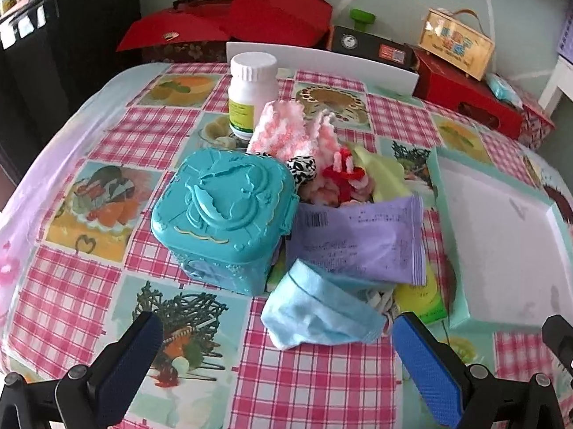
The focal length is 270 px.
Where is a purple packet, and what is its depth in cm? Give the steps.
Pixel: (360, 238)
Edges: (354, 202), (356, 283)
Span in pixels = √((356 − 354)² + (283 − 202)²) = 81 px
True span ≈ 5.6 cm
Depth = focal length × true span ÷ span in pixels = 270 × 5.6 ÷ 81 = 18.7 cm
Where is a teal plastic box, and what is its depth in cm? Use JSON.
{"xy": [225, 216], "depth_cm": 15.0}
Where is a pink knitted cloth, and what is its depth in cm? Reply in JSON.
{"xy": [284, 130], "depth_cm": 25.0}
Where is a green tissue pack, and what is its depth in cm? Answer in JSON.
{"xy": [421, 300], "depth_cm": 19.4}
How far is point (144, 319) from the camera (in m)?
0.089
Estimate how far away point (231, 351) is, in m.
0.189
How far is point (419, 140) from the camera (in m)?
0.348
